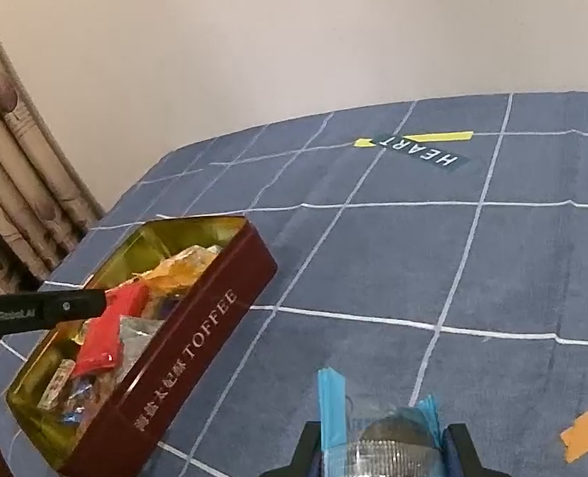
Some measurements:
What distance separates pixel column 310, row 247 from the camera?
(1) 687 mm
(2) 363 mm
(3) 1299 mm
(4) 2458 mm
2
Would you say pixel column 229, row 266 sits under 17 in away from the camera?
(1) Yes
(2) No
1
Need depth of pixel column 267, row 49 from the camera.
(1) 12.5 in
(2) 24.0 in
2
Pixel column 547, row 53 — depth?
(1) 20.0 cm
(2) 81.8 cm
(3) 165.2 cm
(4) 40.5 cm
4
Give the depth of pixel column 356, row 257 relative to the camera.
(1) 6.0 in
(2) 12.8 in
2
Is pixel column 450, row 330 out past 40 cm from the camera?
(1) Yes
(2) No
2
